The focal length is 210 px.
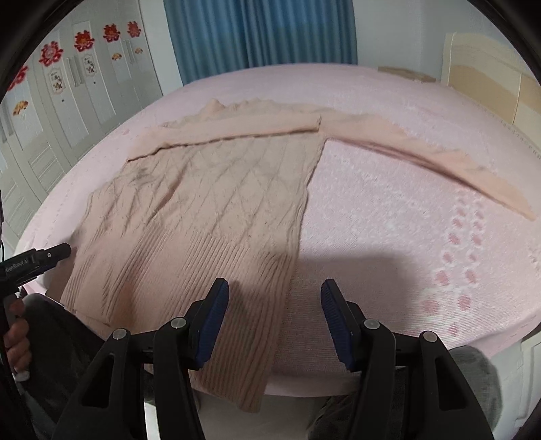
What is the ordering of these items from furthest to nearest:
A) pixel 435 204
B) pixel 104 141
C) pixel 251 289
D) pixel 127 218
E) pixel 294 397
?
1. pixel 104 141
2. pixel 127 218
3. pixel 435 204
4. pixel 251 289
5. pixel 294 397

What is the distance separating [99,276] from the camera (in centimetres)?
14.0

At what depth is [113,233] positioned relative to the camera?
0.18m

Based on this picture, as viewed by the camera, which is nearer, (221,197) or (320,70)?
(221,197)

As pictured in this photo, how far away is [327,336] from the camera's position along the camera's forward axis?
10.6cm

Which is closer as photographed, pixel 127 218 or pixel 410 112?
pixel 127 218

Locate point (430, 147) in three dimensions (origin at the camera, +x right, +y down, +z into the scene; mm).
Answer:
(239, -127, 229)

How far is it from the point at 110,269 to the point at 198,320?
0.436ft

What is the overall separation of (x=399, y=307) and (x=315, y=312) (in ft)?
0.18

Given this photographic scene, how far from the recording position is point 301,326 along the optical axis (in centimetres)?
11.2

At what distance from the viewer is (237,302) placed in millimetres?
122

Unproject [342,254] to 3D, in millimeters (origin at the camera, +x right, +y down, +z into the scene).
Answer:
(49, 17, 141)

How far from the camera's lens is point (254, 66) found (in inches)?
62.37

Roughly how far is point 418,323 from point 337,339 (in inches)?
2.67

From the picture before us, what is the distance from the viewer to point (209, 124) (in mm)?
341

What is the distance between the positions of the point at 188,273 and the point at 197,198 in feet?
0.27

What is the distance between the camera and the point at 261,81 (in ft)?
2.17
